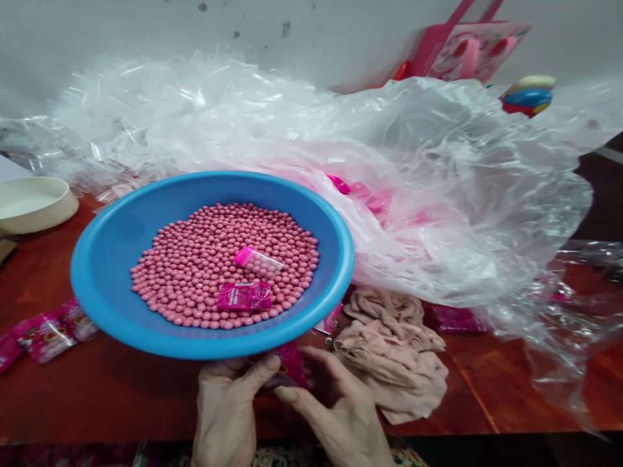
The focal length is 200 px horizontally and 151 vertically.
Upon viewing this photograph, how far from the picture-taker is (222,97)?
41.3 cm

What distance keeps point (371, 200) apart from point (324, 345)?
0.326 metres

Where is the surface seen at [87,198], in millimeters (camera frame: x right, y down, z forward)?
(-483, -102, 330)

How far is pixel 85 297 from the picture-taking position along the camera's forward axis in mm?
146

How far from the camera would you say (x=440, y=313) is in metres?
0.339

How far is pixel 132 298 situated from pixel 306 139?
1.335 feet

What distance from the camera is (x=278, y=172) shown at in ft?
1.041

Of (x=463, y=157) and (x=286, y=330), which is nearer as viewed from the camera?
(x=286, y=330)

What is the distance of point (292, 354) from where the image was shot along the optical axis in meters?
0.204

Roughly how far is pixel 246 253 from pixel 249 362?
16.1 centimetres

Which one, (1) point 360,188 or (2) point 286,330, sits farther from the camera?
(1) point 360,188

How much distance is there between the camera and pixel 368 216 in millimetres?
317

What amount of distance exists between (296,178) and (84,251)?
0.307 metres

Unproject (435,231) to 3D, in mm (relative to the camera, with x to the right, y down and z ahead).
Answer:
(152, -4, 323)

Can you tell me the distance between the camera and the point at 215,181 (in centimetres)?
30.6

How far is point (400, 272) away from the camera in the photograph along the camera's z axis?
0.295 m

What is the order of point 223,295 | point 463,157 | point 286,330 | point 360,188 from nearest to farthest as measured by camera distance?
point 286,330 < point 223,295 < point 463,157 < point 360,188

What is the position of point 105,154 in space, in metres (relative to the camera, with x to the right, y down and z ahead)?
(-0.448, -0.238, 0.342)

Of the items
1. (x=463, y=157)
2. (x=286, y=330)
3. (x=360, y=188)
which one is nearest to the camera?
(x=286, y=330)

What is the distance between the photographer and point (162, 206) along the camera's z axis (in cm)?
28.5

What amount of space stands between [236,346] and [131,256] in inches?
8.81

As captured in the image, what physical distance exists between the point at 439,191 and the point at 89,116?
719 mm

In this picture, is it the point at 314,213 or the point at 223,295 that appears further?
the point at 314,213
